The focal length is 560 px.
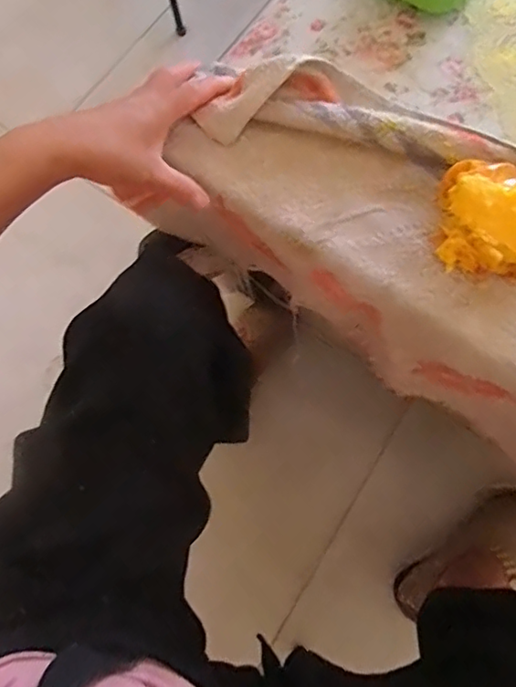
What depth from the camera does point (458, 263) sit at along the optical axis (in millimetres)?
406

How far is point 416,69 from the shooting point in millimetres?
452

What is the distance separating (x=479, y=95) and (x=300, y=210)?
191mm

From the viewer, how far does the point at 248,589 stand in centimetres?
92.4

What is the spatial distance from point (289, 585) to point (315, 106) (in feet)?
2.344

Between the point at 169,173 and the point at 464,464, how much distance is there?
0.655 meters

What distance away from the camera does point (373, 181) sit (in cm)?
42.9

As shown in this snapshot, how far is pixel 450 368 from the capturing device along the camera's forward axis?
1.485 feet

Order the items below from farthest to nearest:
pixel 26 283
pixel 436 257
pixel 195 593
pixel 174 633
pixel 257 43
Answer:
pixel 195 593
pixel 26 283
pixel 174 633
pixel 257 43
pixel 436 257

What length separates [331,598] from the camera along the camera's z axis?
0.874 meters

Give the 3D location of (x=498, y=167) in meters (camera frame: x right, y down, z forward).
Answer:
(0.183, -0.134, 0.402)

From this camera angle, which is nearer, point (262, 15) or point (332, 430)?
point (262, 15)

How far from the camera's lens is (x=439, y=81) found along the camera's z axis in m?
0.449

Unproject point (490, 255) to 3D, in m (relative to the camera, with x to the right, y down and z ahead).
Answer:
(0.167, -0.065, 0.393)

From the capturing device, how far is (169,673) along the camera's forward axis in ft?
1.557

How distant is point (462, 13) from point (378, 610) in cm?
76.3

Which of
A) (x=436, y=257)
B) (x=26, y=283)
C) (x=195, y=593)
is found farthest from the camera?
(x=195, y=593)

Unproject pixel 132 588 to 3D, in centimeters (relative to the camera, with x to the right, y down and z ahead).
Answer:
(-10.1, 19.2, 50.5)

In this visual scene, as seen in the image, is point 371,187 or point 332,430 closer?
point 371,187

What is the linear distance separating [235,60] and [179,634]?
0.524 m

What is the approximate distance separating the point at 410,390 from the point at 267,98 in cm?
30.3

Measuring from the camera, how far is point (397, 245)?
16.36 inches
